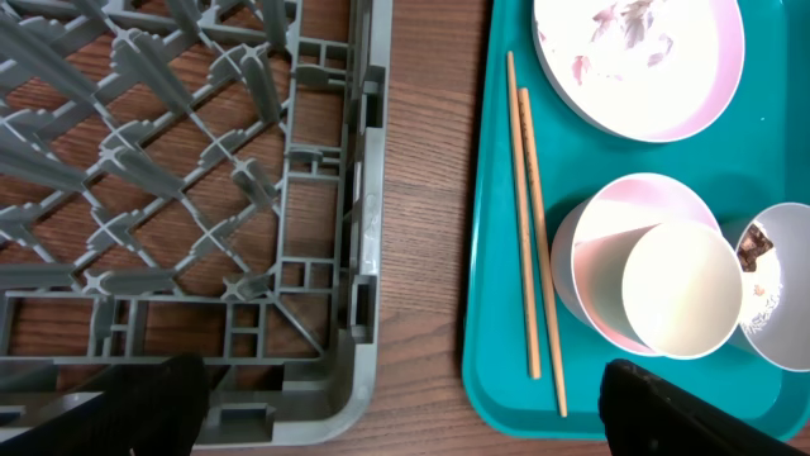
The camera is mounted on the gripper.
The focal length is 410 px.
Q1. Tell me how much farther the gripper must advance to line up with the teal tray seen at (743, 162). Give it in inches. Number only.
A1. 10.7

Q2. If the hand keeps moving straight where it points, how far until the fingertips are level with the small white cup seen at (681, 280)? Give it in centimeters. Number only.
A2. 12.2

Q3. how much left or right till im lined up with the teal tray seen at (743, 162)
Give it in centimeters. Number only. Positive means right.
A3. +29.3

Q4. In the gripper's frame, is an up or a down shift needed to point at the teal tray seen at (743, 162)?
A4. down

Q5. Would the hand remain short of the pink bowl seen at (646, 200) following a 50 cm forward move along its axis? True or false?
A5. False

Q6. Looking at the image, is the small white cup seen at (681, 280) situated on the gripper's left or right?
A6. right

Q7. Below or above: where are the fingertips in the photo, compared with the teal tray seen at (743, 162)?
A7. Below

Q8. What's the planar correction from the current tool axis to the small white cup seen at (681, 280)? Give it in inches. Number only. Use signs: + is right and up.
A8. +6.1, -2.1

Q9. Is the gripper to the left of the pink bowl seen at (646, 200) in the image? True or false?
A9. True

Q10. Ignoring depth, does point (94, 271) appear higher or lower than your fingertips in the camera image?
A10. Higher

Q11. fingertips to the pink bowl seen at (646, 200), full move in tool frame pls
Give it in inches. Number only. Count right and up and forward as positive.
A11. +6.7, -1.5, +7.9

